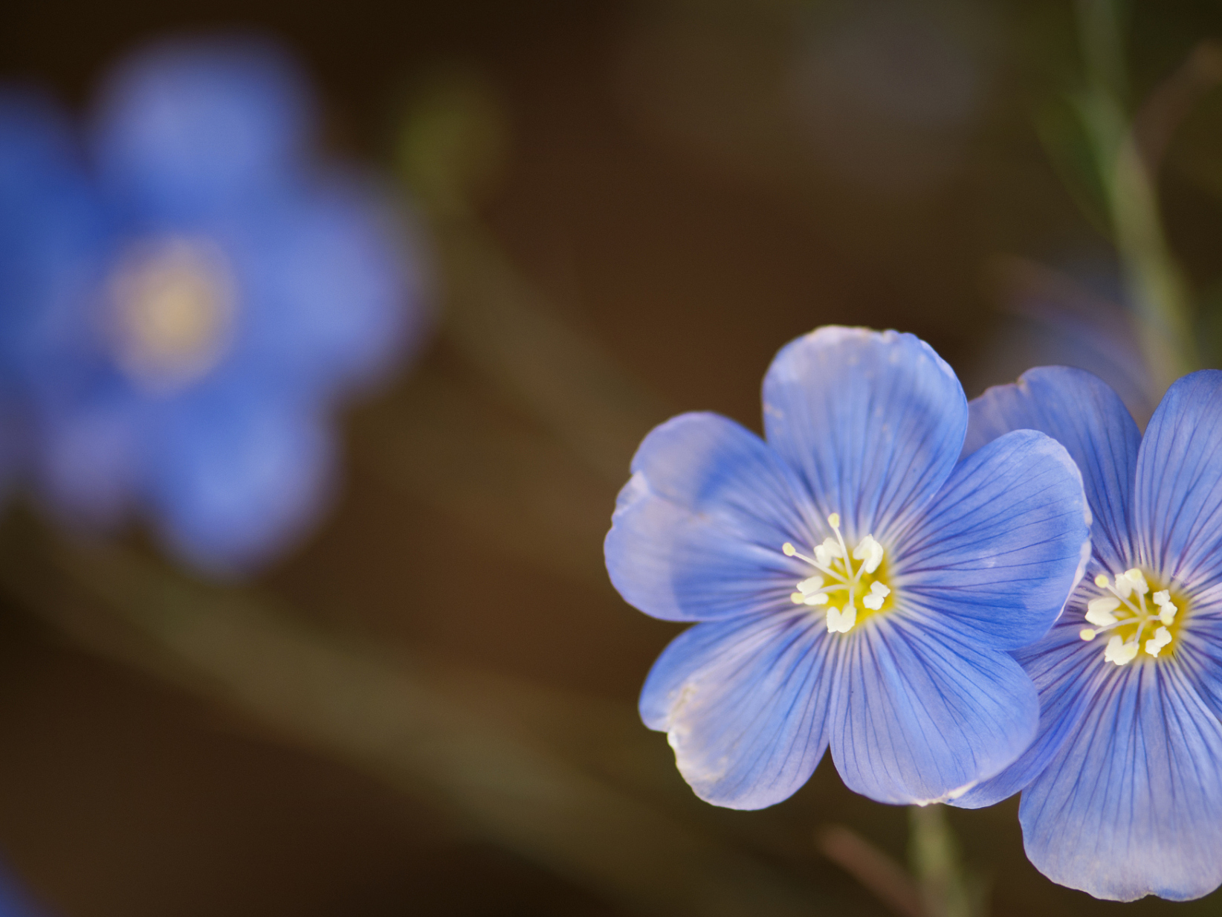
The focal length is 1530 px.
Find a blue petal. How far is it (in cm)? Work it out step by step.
Location: (1141, 792)
Edges: (1098, 895), (1187, 680)
Size in pixels = sqrt((1187 - 1098)^2 + (895 - 680)^2) = 233 px
Actual size ≈ 1.5 cm
Depth = focal length * actual size / size in pixels = 1530 * 1.5 / 233 = 9.8 cm
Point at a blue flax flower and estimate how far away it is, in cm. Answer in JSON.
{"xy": [1188, 630], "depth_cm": 10.2}
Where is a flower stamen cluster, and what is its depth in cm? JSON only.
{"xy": [841, 576], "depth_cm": 11.1}
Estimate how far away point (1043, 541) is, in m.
0.097
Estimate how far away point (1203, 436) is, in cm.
9.7
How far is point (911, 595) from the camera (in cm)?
11.0
